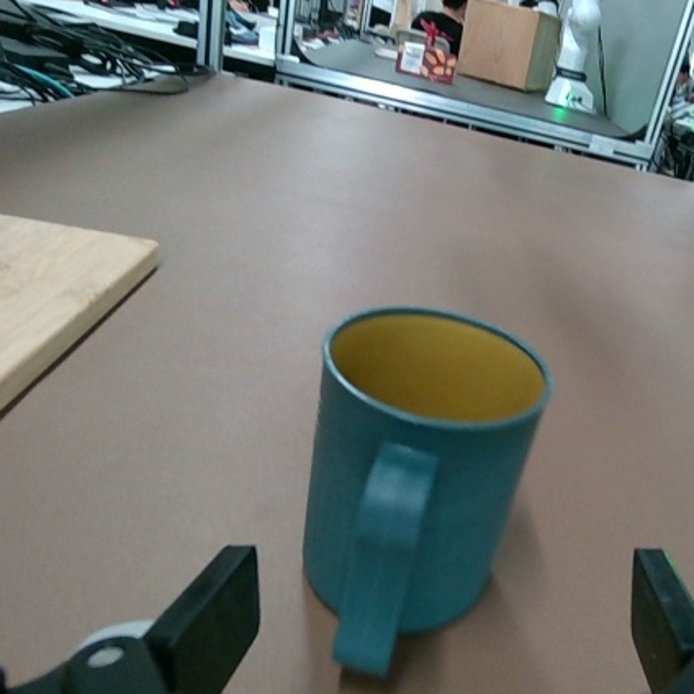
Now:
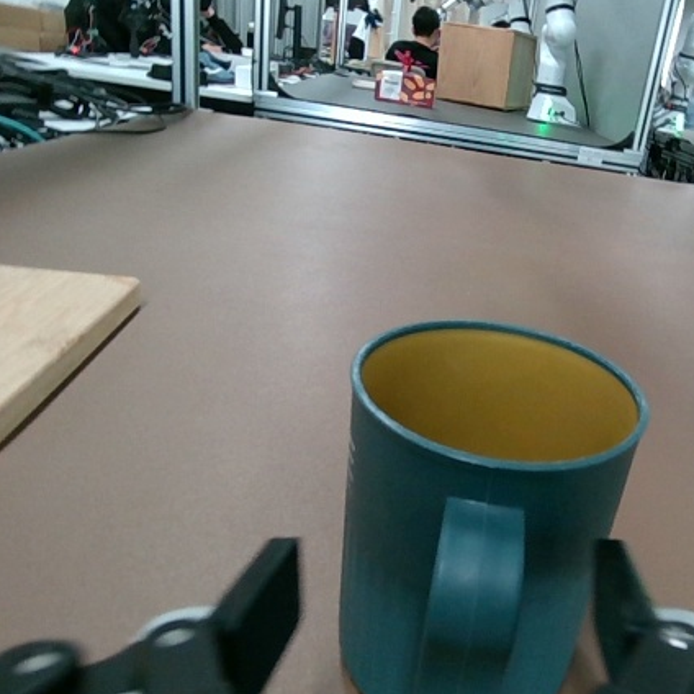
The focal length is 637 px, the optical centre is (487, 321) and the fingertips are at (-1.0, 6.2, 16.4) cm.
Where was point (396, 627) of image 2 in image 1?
[342, 535]
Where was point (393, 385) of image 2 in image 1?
[358, 357]
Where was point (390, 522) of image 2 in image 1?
[342, 458]
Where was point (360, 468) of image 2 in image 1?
[325, 416]
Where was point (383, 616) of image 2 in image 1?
[334, 527]
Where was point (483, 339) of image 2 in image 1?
[437, 325]
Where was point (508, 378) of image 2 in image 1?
[455, 358]
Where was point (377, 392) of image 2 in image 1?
[343, 361]
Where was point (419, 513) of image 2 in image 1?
[362, 451]
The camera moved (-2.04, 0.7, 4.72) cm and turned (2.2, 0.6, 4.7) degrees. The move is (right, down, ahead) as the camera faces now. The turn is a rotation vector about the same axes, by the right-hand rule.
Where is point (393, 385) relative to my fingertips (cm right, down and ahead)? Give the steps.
Same point in image 1: (358, 357)
Lens distortion: small
Corrected for the turn = (358, 357) rotated by (-2.2, -0.6, -4.7) degrees = (355, 392)
Disparity in x = 355 - 393 = -38 px
Pixels from centre = 355 - 487 = -132 px
Depth = (focal length * move right - pixels from centre * move ahead) / disparity = (637 * (-2.04) - (-132) * 4.72) / (-38) = (-1299.48 - (-623.04)) / (-38) = -676.44 / (-38) = 17.8 cm
Right of the camera = (x - centre x) * depth / focal length = (393 - 487) * 17.8 / 637 = -2.6 cm
Down from the camera = (y - centre y) * depth / focal length = (385 - 321) * 17.8 / 637 = 1.8 cm
From the fingertips = (right, down, depth) - fingertips = (-2.6, 1.8, 17.8) - (-1.0, 6.2, 16.4) = (-1.6, -4.4, 1.4) cm
Between the fingers? no
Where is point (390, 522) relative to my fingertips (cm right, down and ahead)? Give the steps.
Same point in image 1: (342, 458)
Lens distortion: small
Corrected for the turn = (342, 458) rotated by (-2.2, -0.6, -4.7) degrees = (346, 496)
Disparity in x = 346 - 390 = -44 px
Pixels from centre = 346 - 487 = -141 px
Depth = (focal length * move right - pixels from centre * move ahead) / disparity = (637 * (-2.04) - (-141) * 4.72) / (-44) = (-1299.48 - (-665.52)) / (-44) = -633.96 / (-44) = 14.4 cm
Right of the camera = (x - centre x) * depth / focal length = (390 - 487) * 14.4 / 637 = -2.2 cm
Down from the camera = (y - centre y) * depth / focal length = (522 - 321) * 14.4 / 637 = 4.5 cm
From the fingertips = (right, down, depth) - fingertips = (-2.2, 4.5, 14.4) - (-1.0, 6.2, 16.4) = (-1.2, -1.7, -2.0) cm
Between the fingers? no
